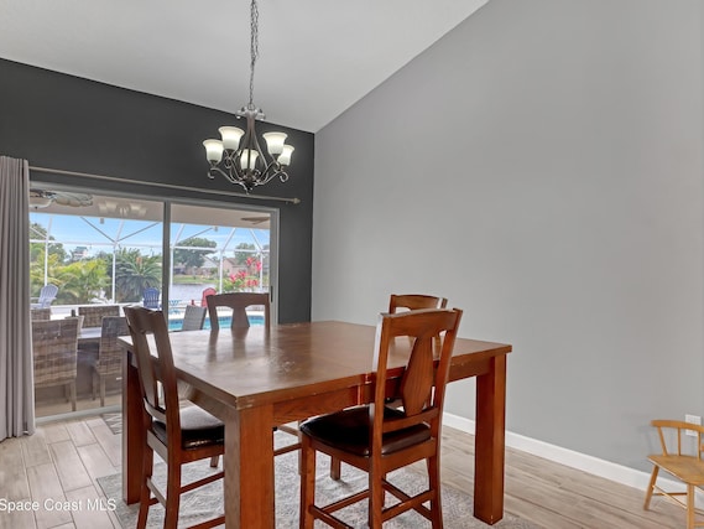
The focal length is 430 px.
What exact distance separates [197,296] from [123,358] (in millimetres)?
2039

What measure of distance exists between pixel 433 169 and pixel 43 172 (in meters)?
3.17

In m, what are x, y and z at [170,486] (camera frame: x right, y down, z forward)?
(-0.70, 0.85, 1.64)

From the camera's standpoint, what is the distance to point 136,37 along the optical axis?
3195 millimetres

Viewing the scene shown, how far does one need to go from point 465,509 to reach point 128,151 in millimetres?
3741

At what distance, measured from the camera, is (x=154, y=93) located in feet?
12.7

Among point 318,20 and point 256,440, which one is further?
point 318,20

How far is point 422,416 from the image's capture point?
1738 mm

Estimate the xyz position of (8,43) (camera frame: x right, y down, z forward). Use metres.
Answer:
(-2.51, -1.60, 3.09)

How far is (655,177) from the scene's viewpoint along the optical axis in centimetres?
250

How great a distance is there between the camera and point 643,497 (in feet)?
7.87

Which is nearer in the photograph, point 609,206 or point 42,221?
point 609,206

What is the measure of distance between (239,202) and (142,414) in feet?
8.80

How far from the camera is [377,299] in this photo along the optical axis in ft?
13.7

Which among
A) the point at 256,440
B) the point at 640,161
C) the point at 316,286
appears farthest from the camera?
the point at 316,286

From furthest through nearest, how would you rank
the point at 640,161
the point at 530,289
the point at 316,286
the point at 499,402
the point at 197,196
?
the point at 316,286
the point at 197,196
the point at 530,289
the point at 640,161
the point at 499,402

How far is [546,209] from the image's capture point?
2985mm

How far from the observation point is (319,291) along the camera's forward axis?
4.90 metres

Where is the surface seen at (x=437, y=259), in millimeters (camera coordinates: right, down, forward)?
(721, -42, 3661)

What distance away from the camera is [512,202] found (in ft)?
10.4

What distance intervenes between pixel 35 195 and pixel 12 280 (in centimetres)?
74

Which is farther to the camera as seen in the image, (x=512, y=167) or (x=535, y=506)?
(x=512, y=167)

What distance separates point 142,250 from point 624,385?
3860 millimetres
